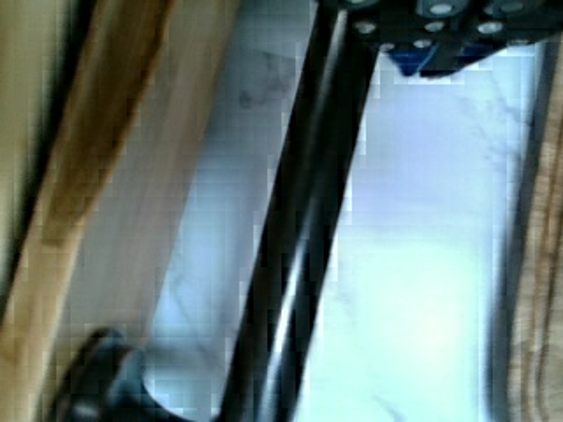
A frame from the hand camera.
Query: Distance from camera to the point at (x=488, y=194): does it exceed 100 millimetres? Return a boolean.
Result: True
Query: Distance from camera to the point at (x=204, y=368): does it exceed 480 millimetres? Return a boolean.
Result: False
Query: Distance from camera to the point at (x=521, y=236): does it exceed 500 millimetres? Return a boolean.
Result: False
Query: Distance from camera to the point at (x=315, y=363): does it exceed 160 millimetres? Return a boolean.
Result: True
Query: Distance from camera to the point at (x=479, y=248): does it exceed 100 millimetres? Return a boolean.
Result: True
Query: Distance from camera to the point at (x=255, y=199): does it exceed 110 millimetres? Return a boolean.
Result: True
